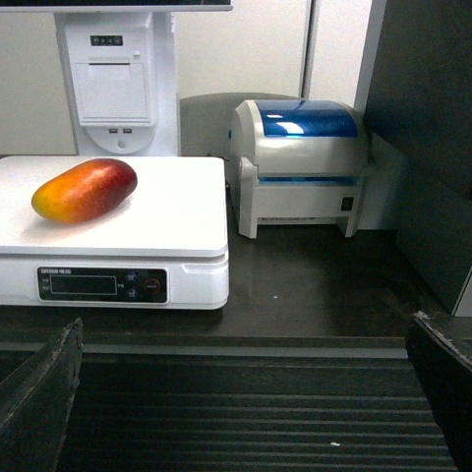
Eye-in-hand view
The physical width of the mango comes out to six centimetres.
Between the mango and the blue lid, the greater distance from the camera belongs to the blue lid.
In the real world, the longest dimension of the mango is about eleven centimetres.
